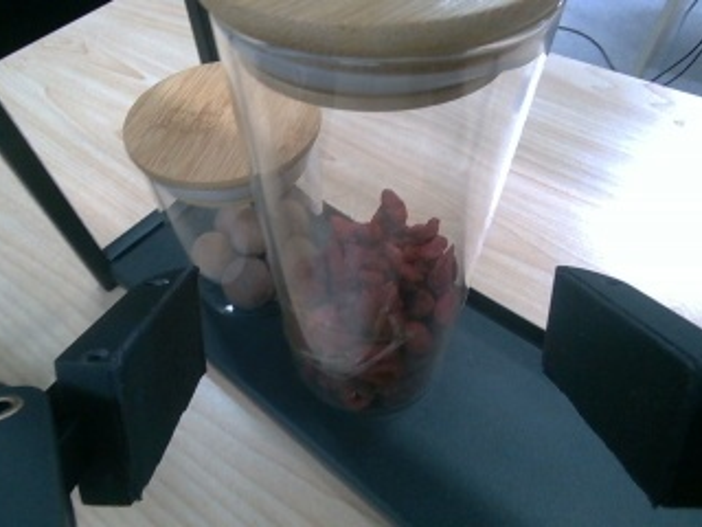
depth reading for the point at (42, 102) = 13.7 in
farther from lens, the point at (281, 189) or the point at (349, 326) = the point at (349, 326)
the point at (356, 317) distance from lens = 5.3 in
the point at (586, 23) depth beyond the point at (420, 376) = 56.4 in
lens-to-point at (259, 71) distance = 3.1 in
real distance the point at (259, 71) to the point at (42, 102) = 14.1 in
